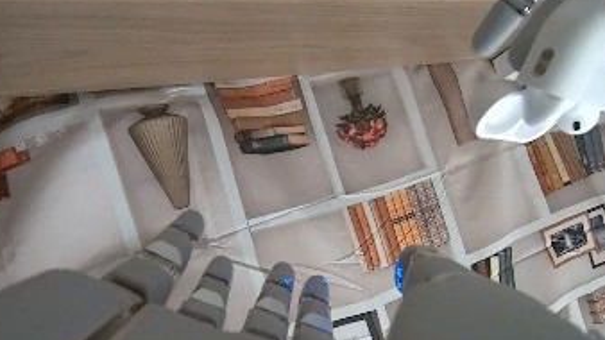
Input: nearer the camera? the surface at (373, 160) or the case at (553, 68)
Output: case at (553, 68)
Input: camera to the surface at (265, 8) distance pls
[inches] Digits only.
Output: 19.0
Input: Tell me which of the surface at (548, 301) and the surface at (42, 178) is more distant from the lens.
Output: surface at (548, 301)
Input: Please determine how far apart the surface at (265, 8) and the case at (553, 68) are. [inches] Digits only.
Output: 15.2
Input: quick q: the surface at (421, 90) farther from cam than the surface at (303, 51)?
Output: Yes.
